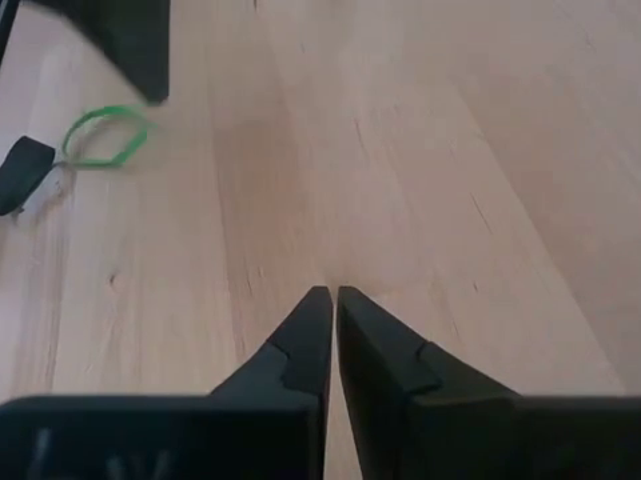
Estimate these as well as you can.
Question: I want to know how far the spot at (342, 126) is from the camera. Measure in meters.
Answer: 0.249 meters

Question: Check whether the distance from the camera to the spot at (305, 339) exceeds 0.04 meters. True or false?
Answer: True

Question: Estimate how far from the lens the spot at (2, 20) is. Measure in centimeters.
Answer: 40.3 centimeters

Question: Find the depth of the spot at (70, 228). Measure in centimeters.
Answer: 25.1 centimeters

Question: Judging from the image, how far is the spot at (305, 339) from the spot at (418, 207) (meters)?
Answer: 0.150 meters

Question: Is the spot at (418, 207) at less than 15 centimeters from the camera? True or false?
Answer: False

